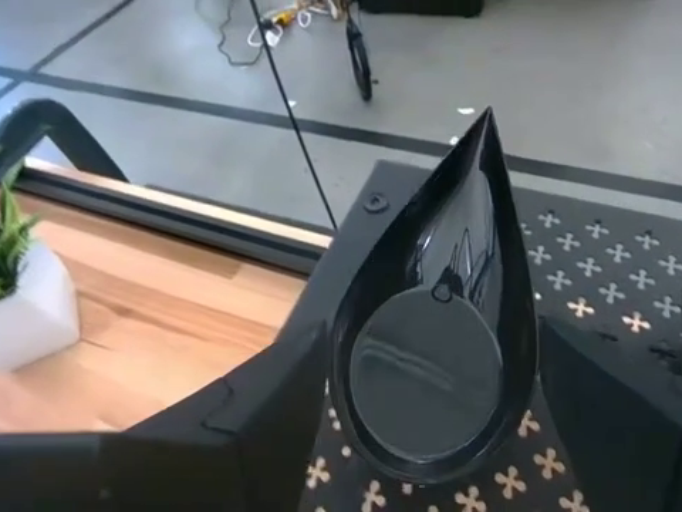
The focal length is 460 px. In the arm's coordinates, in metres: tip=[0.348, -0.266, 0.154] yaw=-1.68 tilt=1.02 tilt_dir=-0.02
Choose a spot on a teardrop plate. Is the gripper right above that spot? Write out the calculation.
Teardrop plate: pixel (432, 320)
Going straight down, the gripper lands at: (437, 336)
Offset right in the image ≈ -0.001 m
Offset up in the image ≈ 0.002 m
Image right, in the arm's axes = (cos(yaw), sin(yaw)) = (cos(-1.68), sin(-1.68)) = (-0.109, -0.994)
Image up, in the arm's axes = (-sin(yaw), cos(yaw)) = (0.994, -0.109)
Move = offset right * image right + offset up * image up = -0.001 * (-0.109, -0.994) + 0.002 * (0.994, -0.109) = (0.002, 0.001) m
Goal = tip + move = (0.348, -0.266) + (0.002, 0.001) = (0.350, -0.265) m
Length of the move = sqrt(0.002^2 + 0.001^2) = 0.002 m
Lined up (within 0.02 m)? 0.002 < 0.02, so yes
